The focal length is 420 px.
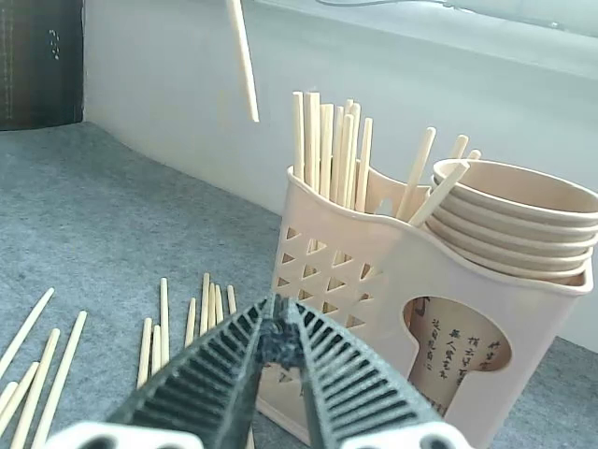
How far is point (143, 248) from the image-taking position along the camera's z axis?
412mm

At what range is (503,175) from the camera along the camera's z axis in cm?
22.2

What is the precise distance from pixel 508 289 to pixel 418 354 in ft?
0.205

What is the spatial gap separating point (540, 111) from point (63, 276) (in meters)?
0.444

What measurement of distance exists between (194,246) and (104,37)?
40.2cm

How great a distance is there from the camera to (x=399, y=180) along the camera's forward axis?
47.3 centimetres

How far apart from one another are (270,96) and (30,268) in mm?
319

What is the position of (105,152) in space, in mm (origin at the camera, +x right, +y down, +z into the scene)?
(-295, -106, 615)

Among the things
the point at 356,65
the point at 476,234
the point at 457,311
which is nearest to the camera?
the point at 476,234

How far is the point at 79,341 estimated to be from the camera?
29.0 centimetres

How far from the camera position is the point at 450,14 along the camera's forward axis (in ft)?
1.271

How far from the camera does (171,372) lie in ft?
0.292

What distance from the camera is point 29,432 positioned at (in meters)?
0.225

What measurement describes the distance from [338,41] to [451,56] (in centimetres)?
12.4

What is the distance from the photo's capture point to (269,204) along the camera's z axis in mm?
565

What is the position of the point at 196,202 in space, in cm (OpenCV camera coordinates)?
(-14.1, -2.8, 53.3)

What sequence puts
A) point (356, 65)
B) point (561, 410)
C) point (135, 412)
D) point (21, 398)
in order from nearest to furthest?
point (135, 412) < point (21, 398) < point (561, 410) < point (356, 65)

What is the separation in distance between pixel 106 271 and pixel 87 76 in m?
0.443

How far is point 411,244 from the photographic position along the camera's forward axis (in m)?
0.186

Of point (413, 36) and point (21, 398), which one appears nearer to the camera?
point (21, 398)

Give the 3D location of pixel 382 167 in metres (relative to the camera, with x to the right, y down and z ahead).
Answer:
(0.084, -0.065, 0.478)

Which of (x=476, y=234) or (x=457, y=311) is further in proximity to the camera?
(x=457, y=311)

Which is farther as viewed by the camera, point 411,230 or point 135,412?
point 411,230
